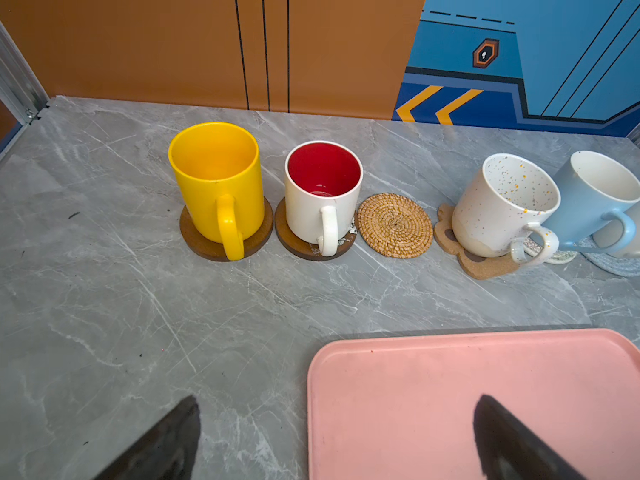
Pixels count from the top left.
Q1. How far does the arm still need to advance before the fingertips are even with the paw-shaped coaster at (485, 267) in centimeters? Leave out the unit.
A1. 26.0

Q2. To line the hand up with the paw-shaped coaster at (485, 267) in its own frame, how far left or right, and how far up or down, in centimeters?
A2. right: 19.7; down: 9.8

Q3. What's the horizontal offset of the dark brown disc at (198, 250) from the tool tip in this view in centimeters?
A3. left: 15.4

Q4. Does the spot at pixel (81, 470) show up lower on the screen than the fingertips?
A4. yes

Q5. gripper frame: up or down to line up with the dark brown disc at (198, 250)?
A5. down

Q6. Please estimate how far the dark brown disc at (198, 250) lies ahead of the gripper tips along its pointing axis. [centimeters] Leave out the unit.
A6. 23.1

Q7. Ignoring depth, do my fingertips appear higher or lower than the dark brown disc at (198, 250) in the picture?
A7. lower

